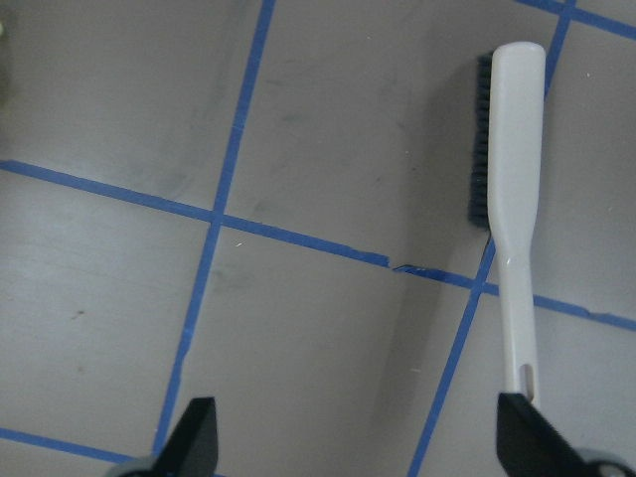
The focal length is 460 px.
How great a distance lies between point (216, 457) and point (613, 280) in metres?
0.41

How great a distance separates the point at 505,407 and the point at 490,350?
1.010 ft

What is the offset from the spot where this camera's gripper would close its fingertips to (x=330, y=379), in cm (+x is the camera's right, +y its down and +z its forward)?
(-0.5, 7.2, 26.2)

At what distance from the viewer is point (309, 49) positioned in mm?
373

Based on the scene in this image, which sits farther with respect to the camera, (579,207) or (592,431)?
(592,431)

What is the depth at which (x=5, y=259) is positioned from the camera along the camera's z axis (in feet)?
1.27

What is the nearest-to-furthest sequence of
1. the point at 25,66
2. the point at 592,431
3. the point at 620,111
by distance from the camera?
the point at 25,66, the point at 620,111, the point at 592,431

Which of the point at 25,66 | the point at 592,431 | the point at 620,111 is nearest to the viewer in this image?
the point at 25,66

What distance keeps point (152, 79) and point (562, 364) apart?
44.4 centimetres

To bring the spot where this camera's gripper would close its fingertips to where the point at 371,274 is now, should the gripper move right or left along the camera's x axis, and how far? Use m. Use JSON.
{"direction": "right", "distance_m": 0.031}

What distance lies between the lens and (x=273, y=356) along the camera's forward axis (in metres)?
0.41

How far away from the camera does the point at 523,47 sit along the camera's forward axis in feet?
1.11

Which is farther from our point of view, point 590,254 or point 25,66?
point 590,254

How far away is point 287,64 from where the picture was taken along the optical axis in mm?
374

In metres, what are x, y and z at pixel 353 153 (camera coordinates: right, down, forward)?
(0.025, -0.069, 0.389)

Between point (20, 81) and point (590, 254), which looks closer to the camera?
point (20, 81)

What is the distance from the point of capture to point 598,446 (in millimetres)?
448

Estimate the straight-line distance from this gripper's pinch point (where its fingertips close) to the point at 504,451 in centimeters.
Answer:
4.9

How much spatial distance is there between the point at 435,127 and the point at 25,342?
1.317 ft

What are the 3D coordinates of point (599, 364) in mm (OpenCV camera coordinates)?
(261, 122, 434)

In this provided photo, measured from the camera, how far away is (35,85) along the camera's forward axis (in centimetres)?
36.6

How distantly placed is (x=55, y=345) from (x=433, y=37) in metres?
0.42

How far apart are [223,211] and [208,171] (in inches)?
1.39

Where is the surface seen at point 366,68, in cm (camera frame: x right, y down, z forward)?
(3.5, -13.8, 37.8)

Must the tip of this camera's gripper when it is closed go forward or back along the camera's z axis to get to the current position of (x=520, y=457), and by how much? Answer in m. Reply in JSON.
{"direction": "back", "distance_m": 0.031}

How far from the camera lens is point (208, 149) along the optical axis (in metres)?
0.38

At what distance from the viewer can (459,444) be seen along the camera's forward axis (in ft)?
1.44
